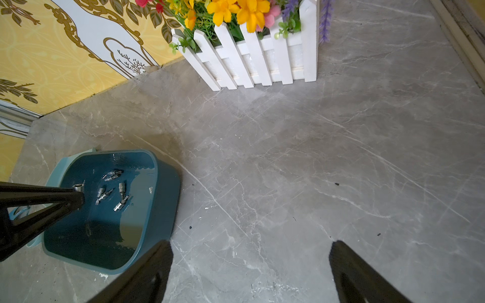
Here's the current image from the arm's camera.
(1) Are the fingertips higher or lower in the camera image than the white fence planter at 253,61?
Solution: Lower
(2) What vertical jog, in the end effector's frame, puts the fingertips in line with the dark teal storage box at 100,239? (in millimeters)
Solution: Down: 204 mm
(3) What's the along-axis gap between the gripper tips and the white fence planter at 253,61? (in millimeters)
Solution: Around 244 mm
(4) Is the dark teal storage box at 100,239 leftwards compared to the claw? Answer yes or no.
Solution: Yes
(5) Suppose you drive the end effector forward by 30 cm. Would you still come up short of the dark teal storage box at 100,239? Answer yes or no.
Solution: No
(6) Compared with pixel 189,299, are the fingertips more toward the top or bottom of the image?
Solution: Top
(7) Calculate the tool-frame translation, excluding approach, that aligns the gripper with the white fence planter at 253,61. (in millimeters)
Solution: Right: 6 mm / up: 87 mm
